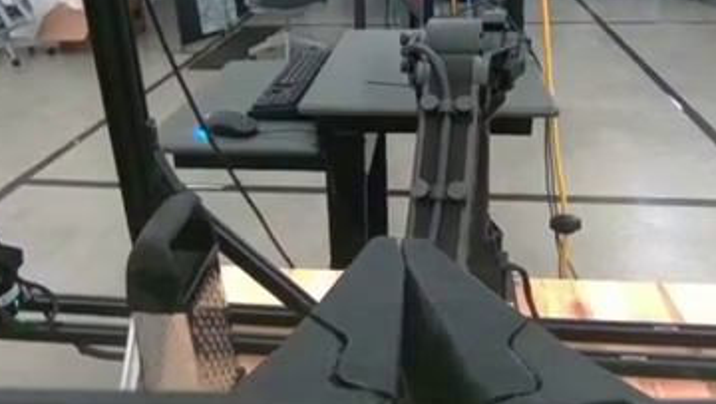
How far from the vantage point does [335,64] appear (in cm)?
139.1

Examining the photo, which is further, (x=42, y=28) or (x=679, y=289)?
(x=42, y=28)

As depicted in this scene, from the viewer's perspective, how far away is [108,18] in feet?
2.026

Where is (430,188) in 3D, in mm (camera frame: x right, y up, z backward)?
(48, 10, -432)

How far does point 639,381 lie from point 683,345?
0.090 metres

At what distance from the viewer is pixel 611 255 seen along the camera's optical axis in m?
2.565

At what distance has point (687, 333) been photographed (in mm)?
770

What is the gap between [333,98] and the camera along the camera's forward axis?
1180 millimetres

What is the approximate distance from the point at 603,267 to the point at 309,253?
1134 millimetres

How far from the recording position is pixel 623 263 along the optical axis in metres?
2.505

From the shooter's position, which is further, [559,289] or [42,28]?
[42,28]

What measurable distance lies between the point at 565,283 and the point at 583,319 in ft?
0.266

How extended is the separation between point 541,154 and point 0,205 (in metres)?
2.724

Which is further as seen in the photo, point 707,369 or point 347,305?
point 707,369

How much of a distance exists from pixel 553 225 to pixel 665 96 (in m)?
3.298

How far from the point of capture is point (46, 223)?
283.2 cm

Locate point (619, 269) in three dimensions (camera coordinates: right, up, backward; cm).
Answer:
(98.7, -25.2, -246.5)

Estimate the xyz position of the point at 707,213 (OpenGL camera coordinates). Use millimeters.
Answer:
(1511, -49, -2809)

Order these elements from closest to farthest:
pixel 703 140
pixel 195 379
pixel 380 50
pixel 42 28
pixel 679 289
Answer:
pixel 195 379 → pixel 679 289 → pixel 380 50 → pixel 703 140 → pixel 42 28

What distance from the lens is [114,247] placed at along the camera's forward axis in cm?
263.4

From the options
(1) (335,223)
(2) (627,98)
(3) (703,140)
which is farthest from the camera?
(2) (627,98)

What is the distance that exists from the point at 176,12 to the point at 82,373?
4.173 m

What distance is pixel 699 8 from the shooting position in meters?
6.261
